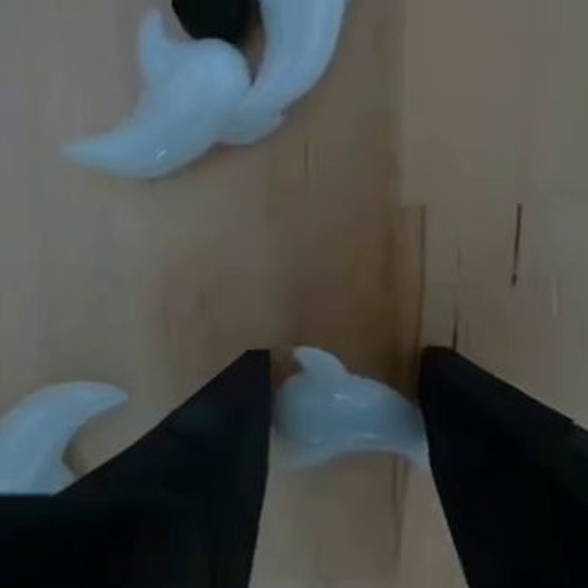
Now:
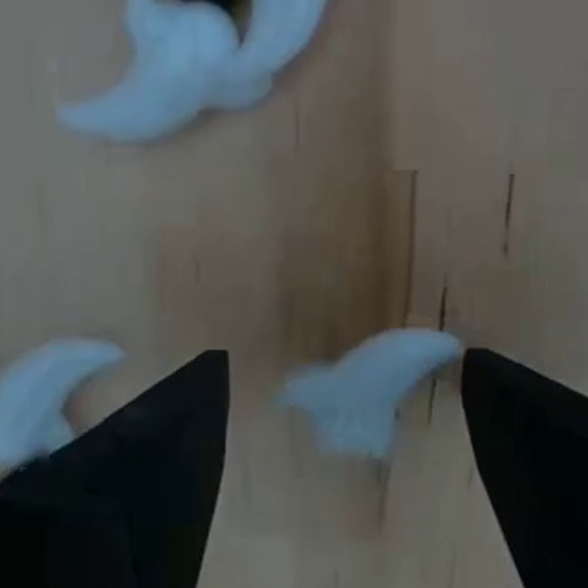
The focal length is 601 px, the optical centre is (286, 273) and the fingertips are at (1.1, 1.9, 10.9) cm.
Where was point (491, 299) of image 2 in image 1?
[503, 334]
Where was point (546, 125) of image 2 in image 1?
[555, 155]
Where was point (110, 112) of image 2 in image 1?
[117, 148]
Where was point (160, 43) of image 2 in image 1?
[171, 80]
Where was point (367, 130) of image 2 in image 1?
[376, 165]
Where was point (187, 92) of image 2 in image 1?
[197, 128]
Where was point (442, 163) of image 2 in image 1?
[451, 196]
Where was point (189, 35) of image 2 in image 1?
[201, 73]
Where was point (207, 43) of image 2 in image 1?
[219, 80]
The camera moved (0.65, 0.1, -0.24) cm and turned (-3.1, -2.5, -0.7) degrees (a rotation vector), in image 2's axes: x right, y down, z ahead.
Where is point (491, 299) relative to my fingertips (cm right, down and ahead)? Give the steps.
Same point in image 1: (503, 334)
Lens distortion: small
With the camera's turn undone = (503, 334) rotated by (3.1, 2.5, 0.7) degrees = (532, 305)
Shift in x = 532 - 491 = 41 px
Pixels from centre = 532 - 286 = 246 px
Depth = (focal length × move right - pixels from centre × move ahead) / shift = (601 × 0.65 - 246 × (-0.24)) / 41 = (390.65 - (-59.04)) / 41 = 449.69 / 41 = 11.0 cm
Right of the camera = (x - centre x) × depth / focal length = (491 - 286) × 11.0 / 601 = 3.8 cm
Down from the camera = (y - centre y) × depth / focal length = (299 - 273) × 11.0 / 601 = 0.5 cm
From the fingertips = (right, down, depth) - fingertips = (3.8, 0.5, 11.0) - (1.1, 1.9, 10.9) = (2.7, -1.4, 0.1) cm
If I closed now, would that point be between the fingertips? maybe
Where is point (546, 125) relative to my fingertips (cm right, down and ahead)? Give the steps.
Same point in image 1: (555, 155)
Lens distortion: small
With the camera's turn undone = (555, 155) rotated by (3.1, 2.5, 0.7) degrees = (592, 122)
Shift in x = 592 - 546 = 46 px
Pixels from centre = 592 - 286 = 306 px
Depth = (focal length × move right - pixels from centre × move ahead) / shift = (601 × 0.65 - 306 × (-0.24)) / 46 = (390.65 - (-73.44)) / 46 = 464.09 / 46 = 10.1 cm
Right of the camera = (x - centre x) × depth / focal length = (546 - 286) × 10.1 / 601 = 4.4 cm
Down from the camera = (y - centre y) × depth / focal length = (125 - 273) × 10.1 / 601 = -2.5 cm
From the fingertips = (right, down, depth) - fingertips = (4.4, -2.5, 10.1) - (1.1, 1.9, 10.9) = (3.3, -4.4, -0.8) cm
If I closed now, would that point be between the fingertips? no
